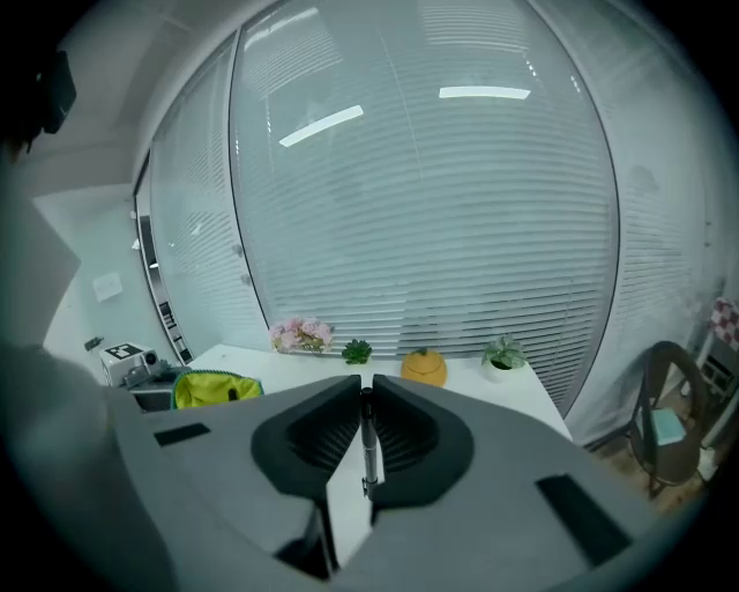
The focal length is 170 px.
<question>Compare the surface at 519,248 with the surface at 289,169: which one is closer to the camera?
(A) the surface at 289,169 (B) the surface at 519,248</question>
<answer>B</answer>
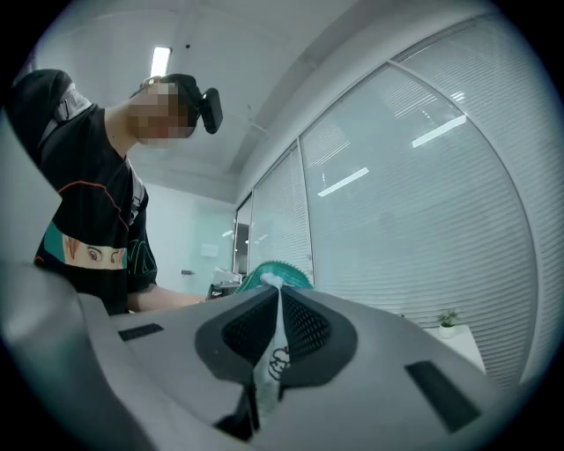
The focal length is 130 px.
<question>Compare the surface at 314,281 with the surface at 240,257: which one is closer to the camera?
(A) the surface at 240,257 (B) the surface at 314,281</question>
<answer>B</answer>
